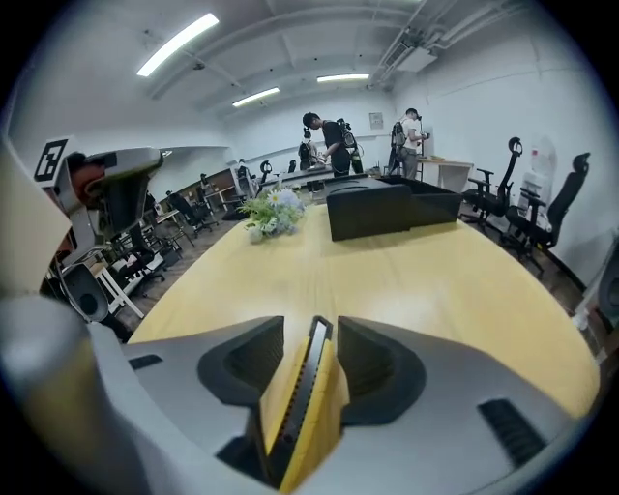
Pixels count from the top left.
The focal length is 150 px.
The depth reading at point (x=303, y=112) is 3.53 meters.
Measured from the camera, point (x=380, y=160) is 4.11 meters away.
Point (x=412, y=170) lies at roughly 2.00 meters from the camera.
